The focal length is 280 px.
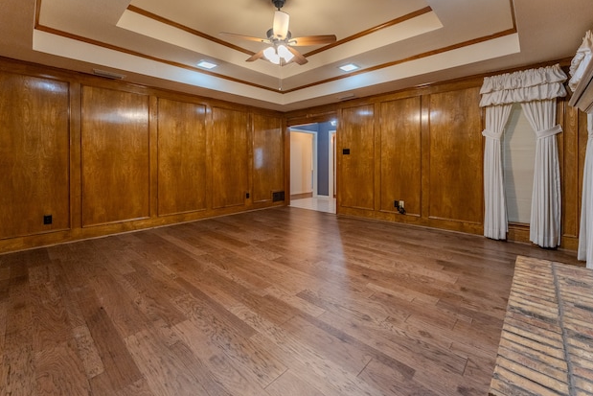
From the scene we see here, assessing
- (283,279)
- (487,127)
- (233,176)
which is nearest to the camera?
(283,279)

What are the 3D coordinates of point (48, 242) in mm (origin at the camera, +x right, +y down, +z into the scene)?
(-3322, 589, 3741)

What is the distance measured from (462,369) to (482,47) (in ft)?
11.9

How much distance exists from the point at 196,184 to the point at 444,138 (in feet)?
14.4

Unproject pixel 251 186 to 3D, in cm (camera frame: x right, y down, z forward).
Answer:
(-102, -26, 628)

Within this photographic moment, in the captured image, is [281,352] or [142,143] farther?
[142,143]

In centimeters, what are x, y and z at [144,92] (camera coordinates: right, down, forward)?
(-247, -171, 450)

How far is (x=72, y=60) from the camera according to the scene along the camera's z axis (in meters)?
3.37

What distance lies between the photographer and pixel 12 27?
2.59 meters

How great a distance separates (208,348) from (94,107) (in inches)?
159

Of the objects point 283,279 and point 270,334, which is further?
point 283,279

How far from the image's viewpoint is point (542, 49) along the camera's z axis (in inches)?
121

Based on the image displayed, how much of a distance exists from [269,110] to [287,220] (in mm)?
2765

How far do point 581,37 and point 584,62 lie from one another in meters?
0.60

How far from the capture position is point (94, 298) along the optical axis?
225 centimetres

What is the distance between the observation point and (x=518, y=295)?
88cm

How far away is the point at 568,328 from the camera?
0.71 metres

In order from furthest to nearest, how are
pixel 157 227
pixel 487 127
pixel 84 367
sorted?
pixel 157 227 > pixel 487 127 > pixel 84 367

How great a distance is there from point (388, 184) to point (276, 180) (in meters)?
2.82

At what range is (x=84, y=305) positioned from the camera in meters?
2.15

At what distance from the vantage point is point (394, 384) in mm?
1351

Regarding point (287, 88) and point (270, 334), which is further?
point (287, 88)

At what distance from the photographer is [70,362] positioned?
153 cm
